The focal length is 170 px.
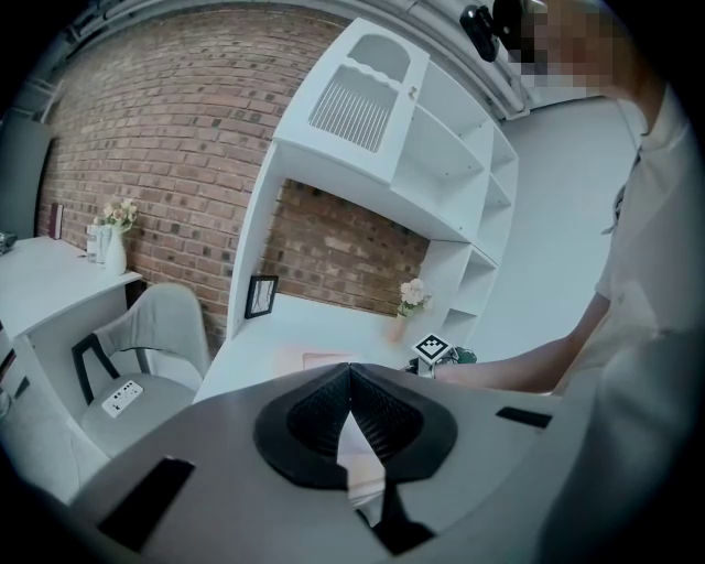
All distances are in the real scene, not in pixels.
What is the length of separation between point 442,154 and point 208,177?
37.29 inches

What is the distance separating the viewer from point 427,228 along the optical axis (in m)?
0.60

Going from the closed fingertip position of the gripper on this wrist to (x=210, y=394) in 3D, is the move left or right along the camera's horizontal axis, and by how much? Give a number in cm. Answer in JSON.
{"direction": "left", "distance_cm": 26.2}

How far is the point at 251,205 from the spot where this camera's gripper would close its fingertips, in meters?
0.38

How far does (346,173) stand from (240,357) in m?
0.53

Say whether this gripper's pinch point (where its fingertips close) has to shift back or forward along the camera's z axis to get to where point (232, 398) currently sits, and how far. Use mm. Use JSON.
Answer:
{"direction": "back", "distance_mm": 54}

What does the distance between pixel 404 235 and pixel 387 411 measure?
32.70 inches

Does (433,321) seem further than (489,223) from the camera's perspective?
No

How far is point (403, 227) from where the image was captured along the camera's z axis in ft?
2.58

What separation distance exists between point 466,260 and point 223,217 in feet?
3.17

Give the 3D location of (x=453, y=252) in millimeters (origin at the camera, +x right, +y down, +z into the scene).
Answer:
(430, -123, 619)

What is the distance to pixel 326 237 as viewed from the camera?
69.2 cm

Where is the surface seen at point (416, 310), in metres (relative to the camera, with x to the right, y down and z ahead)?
(0.314, 0.129, 0.736)

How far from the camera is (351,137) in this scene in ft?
1.07

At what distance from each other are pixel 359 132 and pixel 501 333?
96.5 centimetres

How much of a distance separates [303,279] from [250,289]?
9.84 inches

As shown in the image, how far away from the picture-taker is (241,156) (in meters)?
0.50

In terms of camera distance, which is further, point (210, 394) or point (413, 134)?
point (413, 134)

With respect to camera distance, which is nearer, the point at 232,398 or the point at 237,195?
the point at 232,398

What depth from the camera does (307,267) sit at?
27.66 inches

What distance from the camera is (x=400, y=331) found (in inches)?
28.59

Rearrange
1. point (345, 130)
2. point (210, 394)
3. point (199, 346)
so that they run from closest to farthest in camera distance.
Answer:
point (210, 394), point (345, 130), point (199, 346)

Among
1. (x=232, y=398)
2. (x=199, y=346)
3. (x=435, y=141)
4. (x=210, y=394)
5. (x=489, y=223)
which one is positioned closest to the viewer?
(x=232, y=398)

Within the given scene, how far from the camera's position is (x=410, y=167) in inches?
24.98

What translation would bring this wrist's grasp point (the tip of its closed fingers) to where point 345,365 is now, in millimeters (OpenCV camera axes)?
(-11, 1, -8)

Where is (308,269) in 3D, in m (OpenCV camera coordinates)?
(-0.174, -0.056, 0.706)

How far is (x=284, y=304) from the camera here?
630 mm
